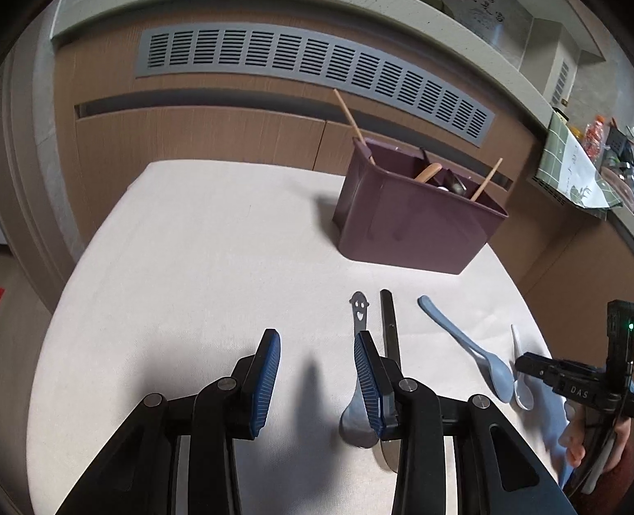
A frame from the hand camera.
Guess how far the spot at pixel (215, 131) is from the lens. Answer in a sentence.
The spot at pixel (215, 131) lies at roughly 0.325 metres from the camera.
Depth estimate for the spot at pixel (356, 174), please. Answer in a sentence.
The estimated depth of the spot at pixel (356, 174) from the camera is 0.233 metres.
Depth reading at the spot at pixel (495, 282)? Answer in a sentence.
The camera is separated from the spot at pixel (495, 282) by 0.316 metres.
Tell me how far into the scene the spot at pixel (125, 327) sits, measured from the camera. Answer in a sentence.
Judging by eye, the spot at pixel (125, 327) is 0.145 metres from the camera.
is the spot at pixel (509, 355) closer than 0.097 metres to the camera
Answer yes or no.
no
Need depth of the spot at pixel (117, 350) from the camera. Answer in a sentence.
In camera coordinates, the spot at pixel (117, 350) has a depth of 0.131 metres.
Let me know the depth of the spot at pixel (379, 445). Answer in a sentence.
The camera sees the spot at pixel (379, 445) at a depth of 0.132 metres.
